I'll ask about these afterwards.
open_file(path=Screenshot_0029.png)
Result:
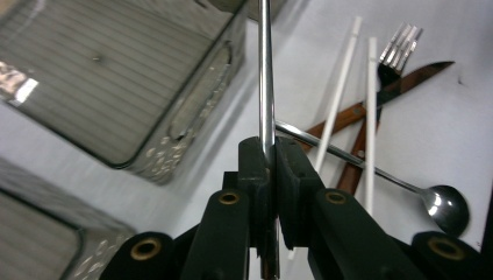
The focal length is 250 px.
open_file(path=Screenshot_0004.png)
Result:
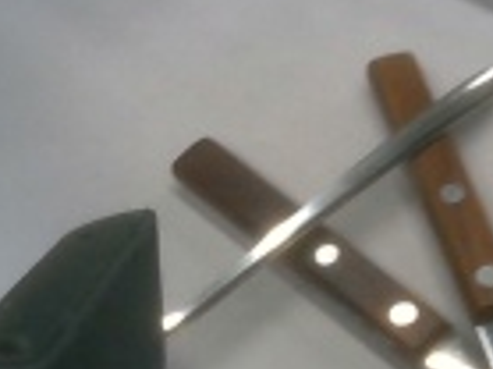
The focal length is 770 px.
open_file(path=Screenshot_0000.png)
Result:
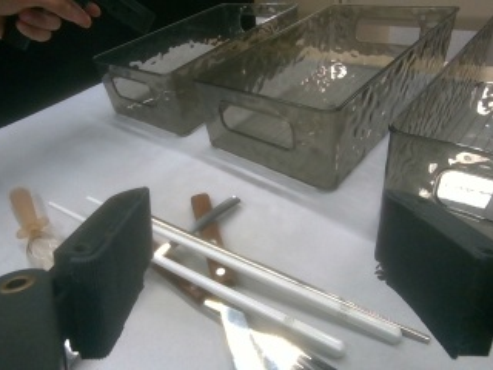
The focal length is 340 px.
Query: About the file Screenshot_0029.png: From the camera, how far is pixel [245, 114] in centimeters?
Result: roughly 23.4 cm
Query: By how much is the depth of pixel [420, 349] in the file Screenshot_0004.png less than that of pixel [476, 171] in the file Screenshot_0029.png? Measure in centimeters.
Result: 3.9 cm
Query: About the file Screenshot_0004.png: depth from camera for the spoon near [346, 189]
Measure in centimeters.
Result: roughly 20.5 cm
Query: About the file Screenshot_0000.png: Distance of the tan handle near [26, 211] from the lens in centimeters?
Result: roughly 30.1 cm
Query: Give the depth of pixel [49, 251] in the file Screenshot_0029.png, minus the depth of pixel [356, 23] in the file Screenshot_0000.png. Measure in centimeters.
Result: -25.1 cm
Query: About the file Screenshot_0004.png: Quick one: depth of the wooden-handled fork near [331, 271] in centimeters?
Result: roughly 19.6 cm
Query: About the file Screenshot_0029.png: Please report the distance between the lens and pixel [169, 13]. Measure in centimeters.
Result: roughly 25.9 cm
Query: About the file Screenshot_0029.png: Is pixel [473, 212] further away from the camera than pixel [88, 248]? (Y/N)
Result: Y
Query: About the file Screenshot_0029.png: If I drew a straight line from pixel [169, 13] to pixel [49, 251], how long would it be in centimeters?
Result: roughly 23.8 cm
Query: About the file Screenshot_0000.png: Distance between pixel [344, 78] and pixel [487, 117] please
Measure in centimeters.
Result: roughly 17.1 cm
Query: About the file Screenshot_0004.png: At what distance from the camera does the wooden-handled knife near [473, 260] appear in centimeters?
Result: roughly 18.5 cm
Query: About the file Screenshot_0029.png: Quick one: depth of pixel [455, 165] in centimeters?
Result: roughly 21.9 cm
